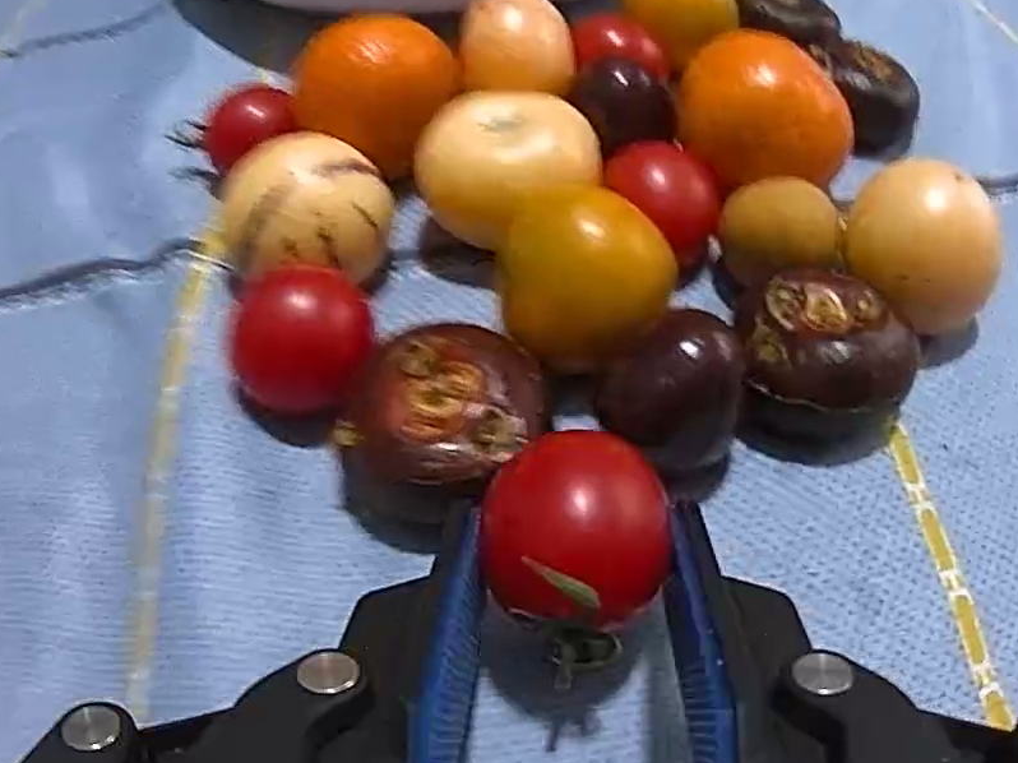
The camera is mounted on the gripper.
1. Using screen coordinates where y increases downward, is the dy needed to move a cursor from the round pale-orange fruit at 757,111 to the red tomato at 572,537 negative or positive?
positive
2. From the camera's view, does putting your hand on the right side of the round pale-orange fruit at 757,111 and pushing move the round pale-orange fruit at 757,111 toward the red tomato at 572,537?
yes
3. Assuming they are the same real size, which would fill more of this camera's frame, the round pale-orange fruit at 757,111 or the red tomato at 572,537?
the red tomato
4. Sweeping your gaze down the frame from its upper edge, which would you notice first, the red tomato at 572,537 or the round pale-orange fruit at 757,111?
the round pale-orange fruit
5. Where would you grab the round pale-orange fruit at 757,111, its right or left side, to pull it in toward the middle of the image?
left
